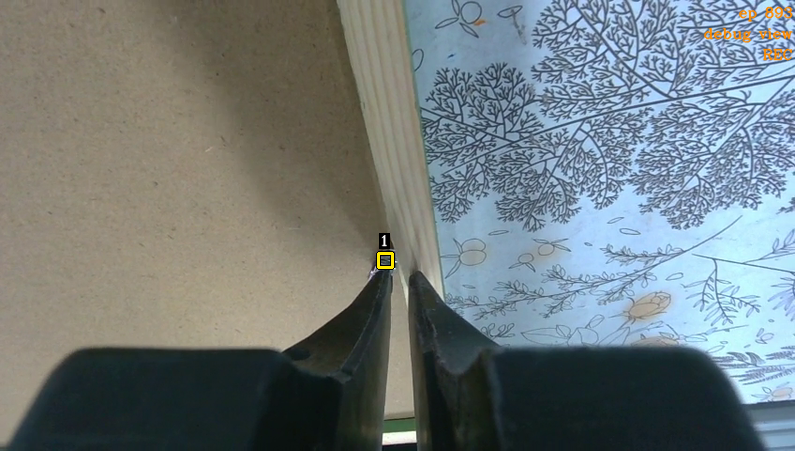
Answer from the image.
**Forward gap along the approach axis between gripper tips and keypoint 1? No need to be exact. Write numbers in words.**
eleven millimetres

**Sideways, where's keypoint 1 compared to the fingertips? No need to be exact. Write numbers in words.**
left: five millimetres

